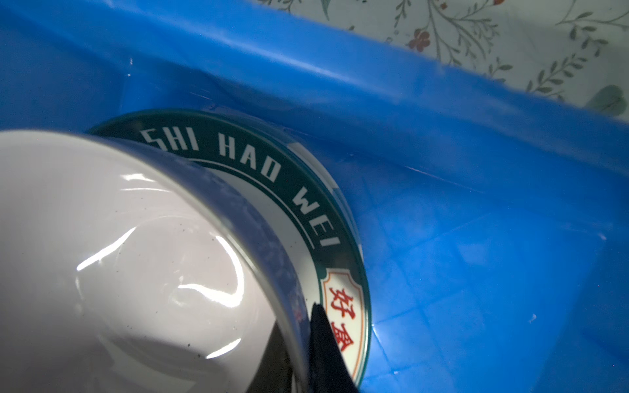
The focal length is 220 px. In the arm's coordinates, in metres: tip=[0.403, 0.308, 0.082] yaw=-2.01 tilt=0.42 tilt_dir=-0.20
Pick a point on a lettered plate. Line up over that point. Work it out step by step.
Lettered plate: at (306, 204)
Going straight down, the gripper lands at: (305, 286)
Offset right in the image ≈ 0.001 m
Offset up in the image ≈ 0.043 m
Image right, in the arm's axes = (cos(yaw), sin(yaw)) = (cos(-2.01), sin(-2.01)) = (-0.425, -0.905)
Image up, in the arm's axes = (-sin(yaw), cos(yaw)) = (0.905, -0.425)
Move = offset right * image right + offset up * image up = 0.001 * (-0.425, -0.905) + 0.043 * (0.905, -0.425) = (0.038, -0.019) m
Goal = tip + move = (0.403, 0.308) + (0.038, -0.019) = (0.441, 0.289) m
Length of the move = sqrt(0.038^2 + (-0.019)^2) = 0.042 m
Lined up to begin with (within 0.02 m)? 0.042 >= 0.02, so no
